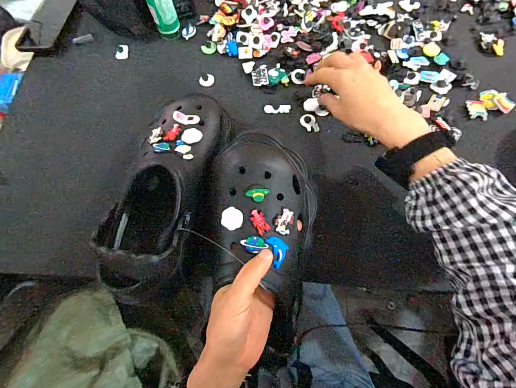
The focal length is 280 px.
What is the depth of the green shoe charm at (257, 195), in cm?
28.5
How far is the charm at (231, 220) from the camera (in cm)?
28.7
